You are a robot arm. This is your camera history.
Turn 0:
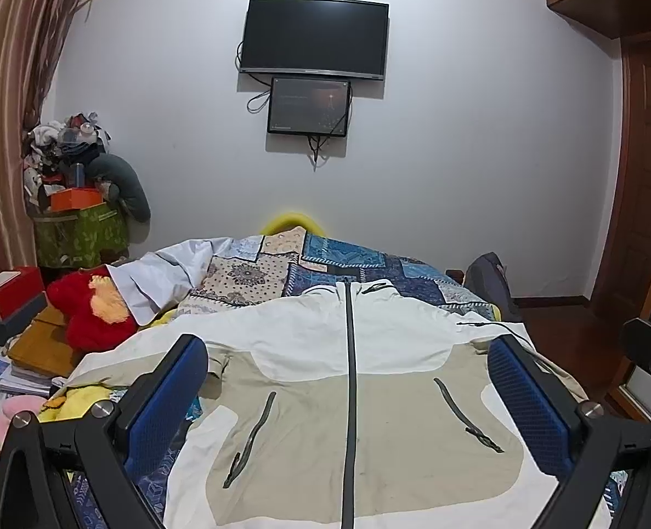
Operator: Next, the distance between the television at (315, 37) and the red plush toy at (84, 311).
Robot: 152.3 centimeters
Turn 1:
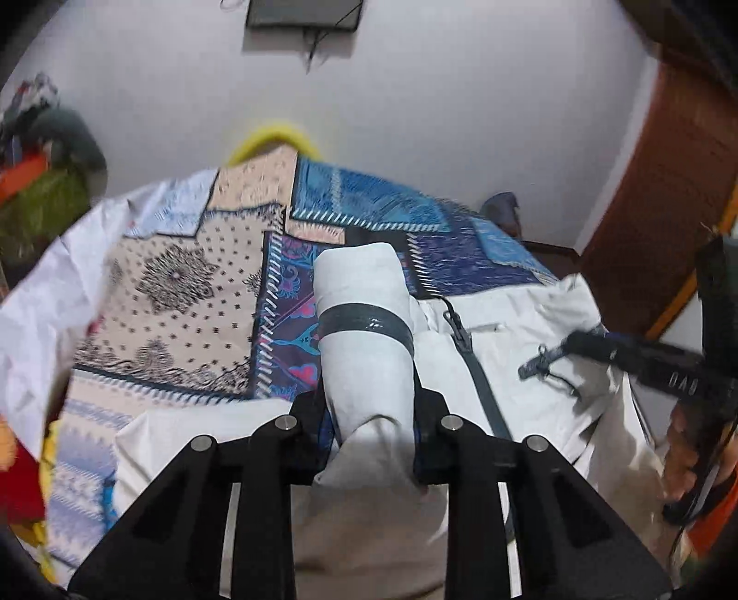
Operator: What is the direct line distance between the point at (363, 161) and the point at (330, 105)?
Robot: 28.8 centimeters
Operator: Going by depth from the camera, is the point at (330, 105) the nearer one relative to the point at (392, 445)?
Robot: no
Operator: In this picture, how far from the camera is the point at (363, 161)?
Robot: 110.8 centimeters
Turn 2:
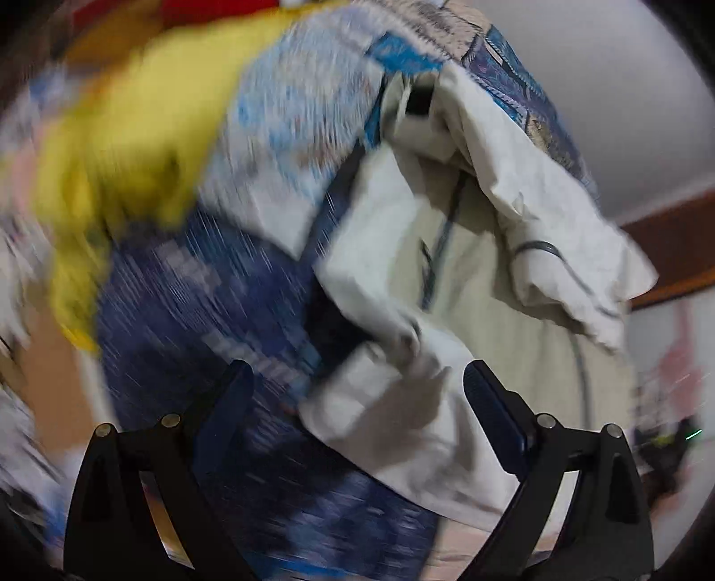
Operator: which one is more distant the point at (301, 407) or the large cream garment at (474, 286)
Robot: the large cream garment at (474, 286)
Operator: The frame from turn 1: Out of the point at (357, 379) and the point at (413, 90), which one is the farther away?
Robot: the point at (413, 90)
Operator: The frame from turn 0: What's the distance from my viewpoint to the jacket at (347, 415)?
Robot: 45.2 centimeters
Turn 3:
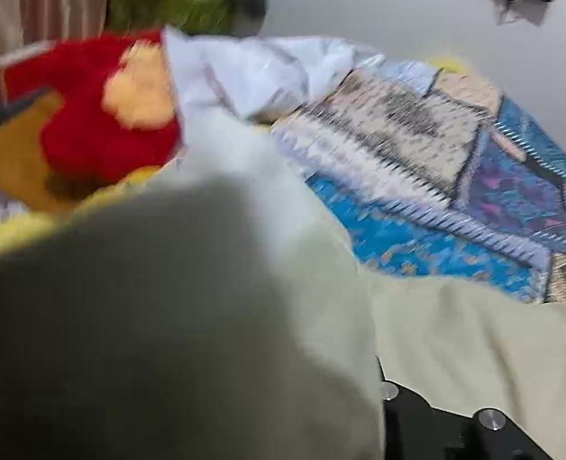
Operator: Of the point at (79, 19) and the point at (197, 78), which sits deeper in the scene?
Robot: the point at (79, 19)
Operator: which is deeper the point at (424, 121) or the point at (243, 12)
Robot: the point at (243, 12)
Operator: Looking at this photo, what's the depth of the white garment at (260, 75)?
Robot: 49.7 centimeters
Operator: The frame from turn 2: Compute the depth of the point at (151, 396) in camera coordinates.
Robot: 12.3 centimeters
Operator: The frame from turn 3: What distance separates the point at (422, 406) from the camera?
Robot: 7.2 centimeters
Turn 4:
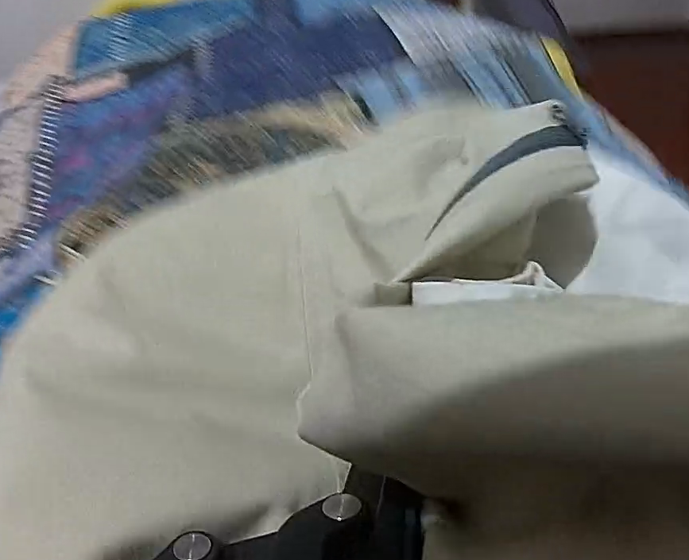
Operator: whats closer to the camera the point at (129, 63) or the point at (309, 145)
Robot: the point at (309, 145)
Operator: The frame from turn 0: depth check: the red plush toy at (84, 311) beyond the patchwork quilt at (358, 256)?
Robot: no
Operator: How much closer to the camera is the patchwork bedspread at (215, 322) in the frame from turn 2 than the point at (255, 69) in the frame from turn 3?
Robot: 35.5 centimeters
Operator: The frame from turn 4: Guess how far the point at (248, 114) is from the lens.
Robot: 34.6 centimeters
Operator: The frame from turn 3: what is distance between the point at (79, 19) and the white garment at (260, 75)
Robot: 125.4 centimeters
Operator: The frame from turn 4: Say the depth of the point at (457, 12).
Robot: 45.4 centimeters
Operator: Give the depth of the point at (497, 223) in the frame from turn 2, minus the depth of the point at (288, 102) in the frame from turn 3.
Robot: -23.3 centimeters
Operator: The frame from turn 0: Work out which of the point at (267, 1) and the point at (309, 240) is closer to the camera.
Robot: the point at (309, 240)
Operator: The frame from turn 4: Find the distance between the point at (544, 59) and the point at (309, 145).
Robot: 22.1 centimeters
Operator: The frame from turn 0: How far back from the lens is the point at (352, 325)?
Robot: 64.8 centimeters
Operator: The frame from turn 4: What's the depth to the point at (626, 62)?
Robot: 139.0 centimeters
